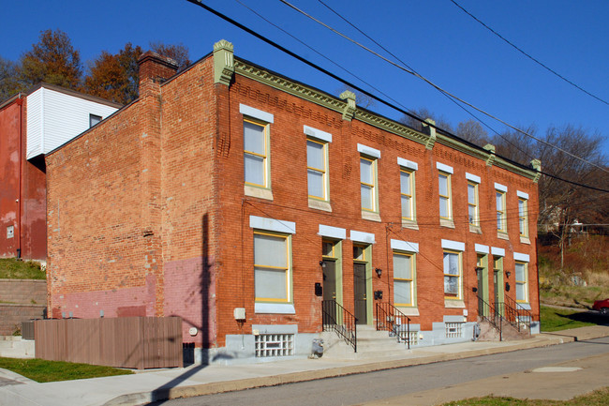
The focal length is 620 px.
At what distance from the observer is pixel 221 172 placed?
17375 millimetres

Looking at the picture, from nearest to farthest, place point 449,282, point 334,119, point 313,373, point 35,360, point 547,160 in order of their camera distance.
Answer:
1. point 313,373
2. point 35,360
3. point 334,119
4. point 449,282
5. point 547,160

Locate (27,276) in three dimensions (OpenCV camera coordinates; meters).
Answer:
(-12.35, 3.26, 27.69)

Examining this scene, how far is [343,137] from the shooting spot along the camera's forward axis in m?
21.7

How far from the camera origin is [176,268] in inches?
715

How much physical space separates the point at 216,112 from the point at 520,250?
67.9ft

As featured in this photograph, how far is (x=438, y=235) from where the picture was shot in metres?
25.8

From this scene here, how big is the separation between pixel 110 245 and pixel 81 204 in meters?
2.72

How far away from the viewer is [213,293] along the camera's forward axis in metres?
16.8

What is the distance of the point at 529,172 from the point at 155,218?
75.0ft

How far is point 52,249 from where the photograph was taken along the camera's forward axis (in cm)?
2344

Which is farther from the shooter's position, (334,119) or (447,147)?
(447,147)

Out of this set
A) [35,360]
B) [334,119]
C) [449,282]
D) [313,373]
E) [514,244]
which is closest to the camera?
[313,373]

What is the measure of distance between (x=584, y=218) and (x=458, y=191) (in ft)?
119

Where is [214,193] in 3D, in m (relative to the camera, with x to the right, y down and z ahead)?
(-2.50, -0.26, 17.19)

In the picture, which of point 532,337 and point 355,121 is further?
point 532,337

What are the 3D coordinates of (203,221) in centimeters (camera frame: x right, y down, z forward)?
(-283, 53, 1742)

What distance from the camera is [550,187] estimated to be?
187 feet

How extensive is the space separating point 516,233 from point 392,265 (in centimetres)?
1186

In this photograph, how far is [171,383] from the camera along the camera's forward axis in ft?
42.6

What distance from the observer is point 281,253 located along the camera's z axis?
62.2 ft

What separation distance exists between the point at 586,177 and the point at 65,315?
49217 mm

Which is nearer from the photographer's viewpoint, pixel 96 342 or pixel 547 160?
pixel 96 342
